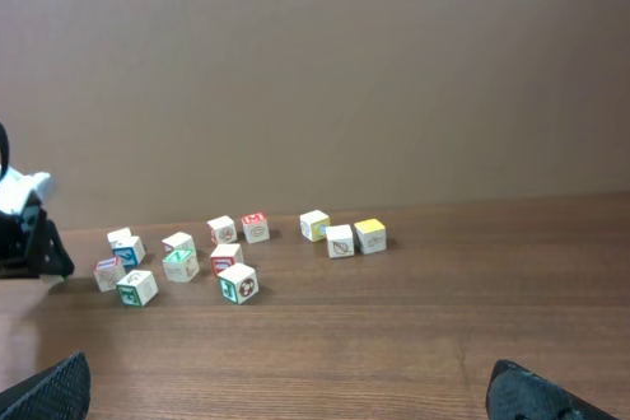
[request] What horizontal direction in the frame should the pale wooden cube near (237,278) be shifted so that it lines up with the gripper?
[reply] right
[request] If the goal is to move the gripper away from the red-faced cube near (225,255), is the correct sideways direction left or right?
[reply] right
